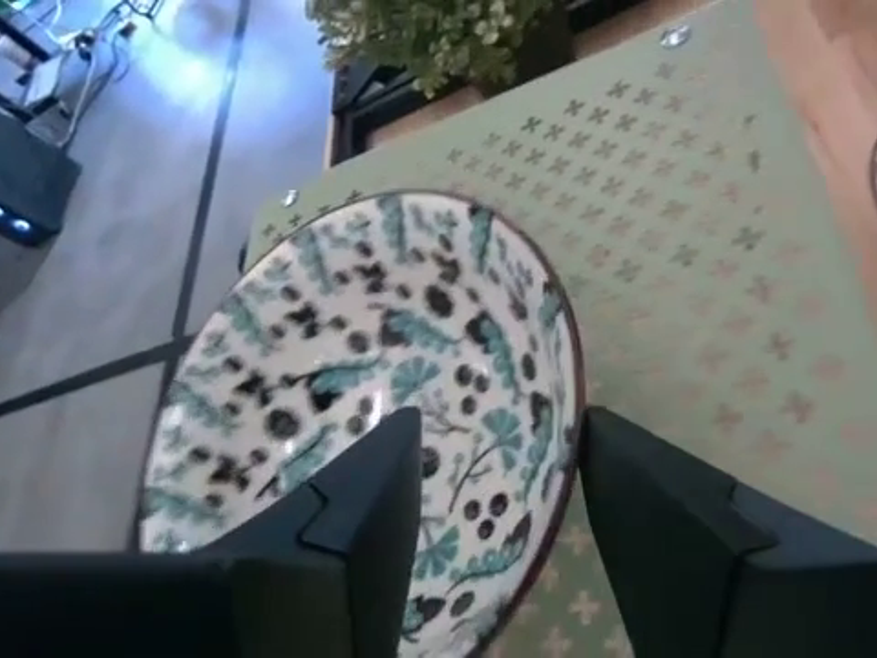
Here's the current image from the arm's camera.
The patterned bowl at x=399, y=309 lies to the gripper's left.
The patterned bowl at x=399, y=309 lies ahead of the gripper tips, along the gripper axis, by 6.4 cm.
